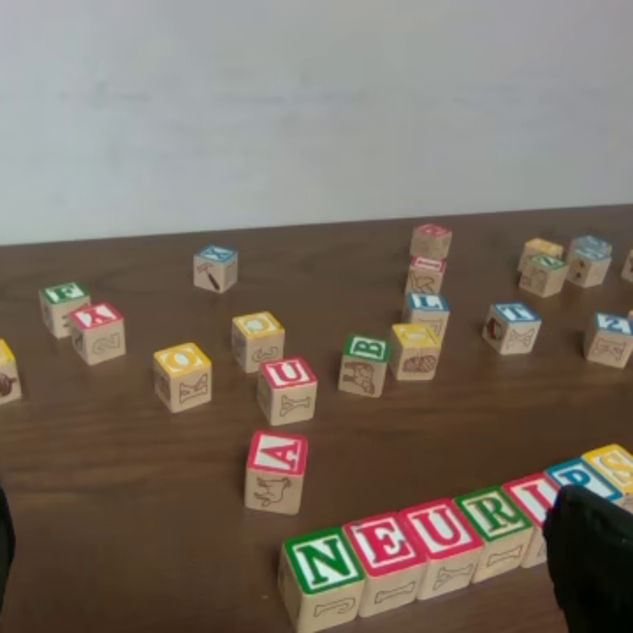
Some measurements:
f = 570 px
Query: Which is horizontally closer to the left edge of the image, the yellow-faced cube at [183, 366] or the green-faced cube at [65, 298]?
Result: The green-faced cube
Query: If a tool sweeps the green-faced cube at [65, 298] rightward in the camera image, does the green-faced cube at [65, 298] get closer to the yellow-faced cube at [183, 366]?
Result: Yes
